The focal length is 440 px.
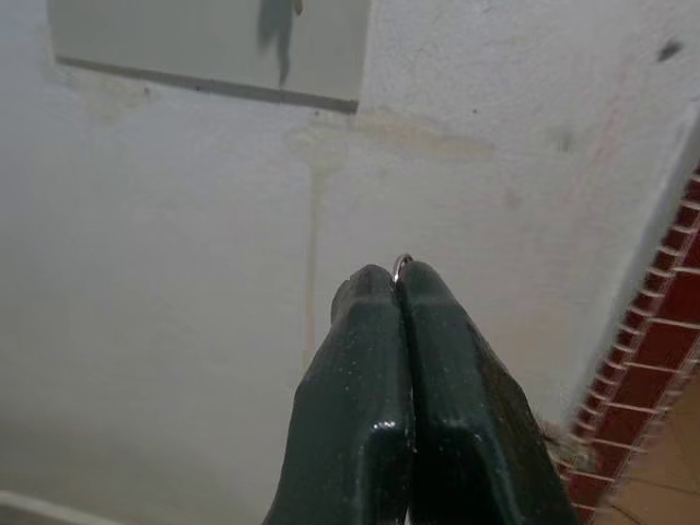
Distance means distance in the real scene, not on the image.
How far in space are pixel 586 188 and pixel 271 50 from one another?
0.968ft

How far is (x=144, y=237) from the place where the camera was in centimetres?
49.5

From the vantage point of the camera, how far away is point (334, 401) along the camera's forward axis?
6.0cm

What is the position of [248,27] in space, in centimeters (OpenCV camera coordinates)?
(-8.6, -19.2, 37.8)

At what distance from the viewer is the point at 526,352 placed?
0.45 meters

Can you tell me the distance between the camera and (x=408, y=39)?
0.36m

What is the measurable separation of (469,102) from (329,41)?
127 mm

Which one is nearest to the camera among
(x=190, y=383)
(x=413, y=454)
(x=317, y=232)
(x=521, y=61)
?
(x=413, y=454)

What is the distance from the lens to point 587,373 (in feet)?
1.47

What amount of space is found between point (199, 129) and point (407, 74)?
0.20 meters

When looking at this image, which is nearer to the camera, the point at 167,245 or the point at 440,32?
the point at 440,32

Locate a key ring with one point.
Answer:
(403, 259)

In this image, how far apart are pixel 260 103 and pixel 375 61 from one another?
4.33 inches

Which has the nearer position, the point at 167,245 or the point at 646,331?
the point at 646,331

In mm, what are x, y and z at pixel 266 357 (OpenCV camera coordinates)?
(-99, 120, 524)

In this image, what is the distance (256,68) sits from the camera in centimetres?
39.2

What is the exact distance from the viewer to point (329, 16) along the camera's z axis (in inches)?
14.26

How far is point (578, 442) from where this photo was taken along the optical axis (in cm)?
46.7
